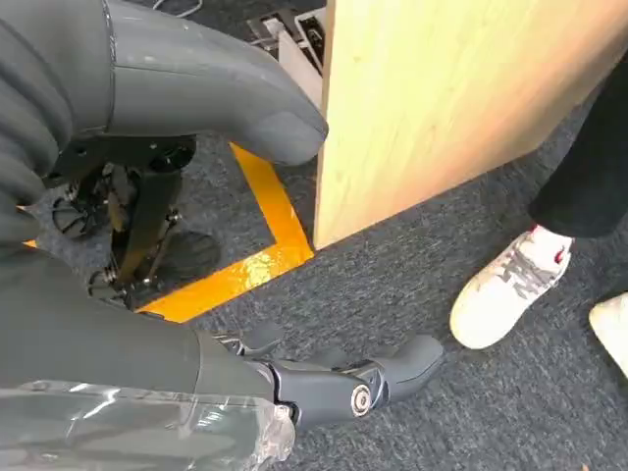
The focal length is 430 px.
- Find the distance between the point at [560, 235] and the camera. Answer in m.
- about 0.69m
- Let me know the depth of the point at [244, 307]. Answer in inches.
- about 31in
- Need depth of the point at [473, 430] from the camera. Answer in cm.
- about 74cm
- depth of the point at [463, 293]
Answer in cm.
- about 78cm
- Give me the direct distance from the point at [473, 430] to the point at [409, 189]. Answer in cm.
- about 45cm
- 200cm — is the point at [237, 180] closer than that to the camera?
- yep
